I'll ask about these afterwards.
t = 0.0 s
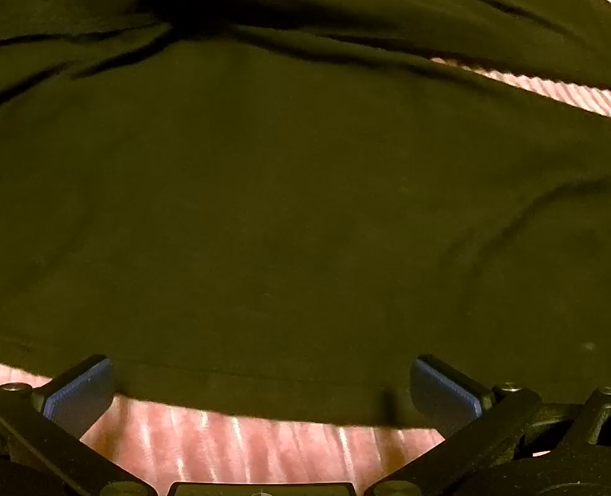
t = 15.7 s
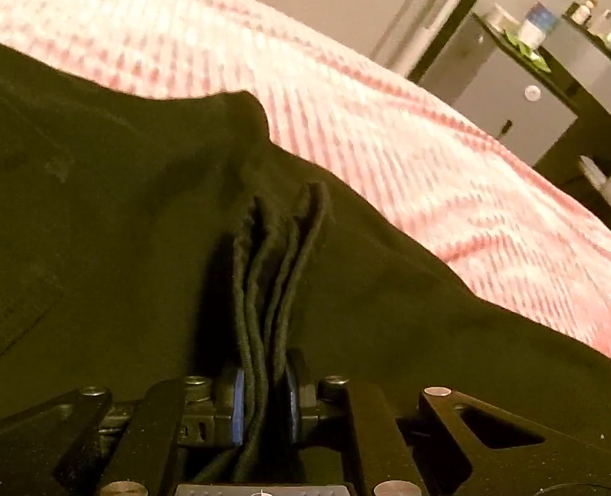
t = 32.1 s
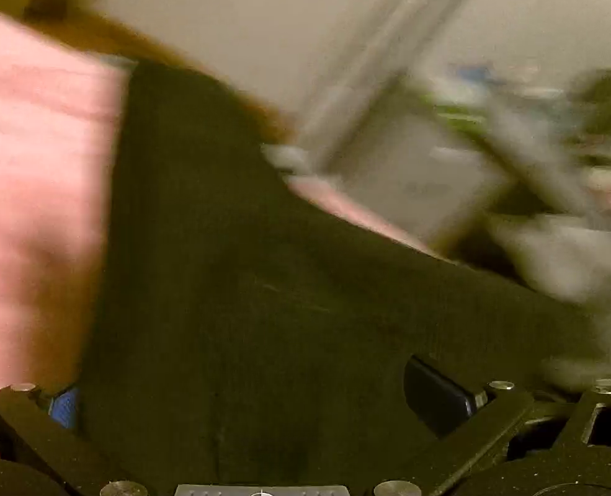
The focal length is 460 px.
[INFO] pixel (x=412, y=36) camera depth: 1374 mm.
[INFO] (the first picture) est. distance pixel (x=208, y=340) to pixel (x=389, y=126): 170 mm.
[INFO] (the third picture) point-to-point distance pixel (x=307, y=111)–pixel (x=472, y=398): 1729 mm.
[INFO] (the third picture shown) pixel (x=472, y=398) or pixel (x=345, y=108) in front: Pixel (x=472, y=398).
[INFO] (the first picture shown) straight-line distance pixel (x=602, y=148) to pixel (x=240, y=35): 285 mm.
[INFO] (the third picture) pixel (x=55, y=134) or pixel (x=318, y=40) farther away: Pixel (x=318, y=40).
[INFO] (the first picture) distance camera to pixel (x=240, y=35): 323 mm.
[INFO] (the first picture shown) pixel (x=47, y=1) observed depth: 334 mm.
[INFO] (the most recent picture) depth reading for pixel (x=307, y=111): 1738 mm.
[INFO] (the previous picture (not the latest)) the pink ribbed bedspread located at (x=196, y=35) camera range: 359 mm.
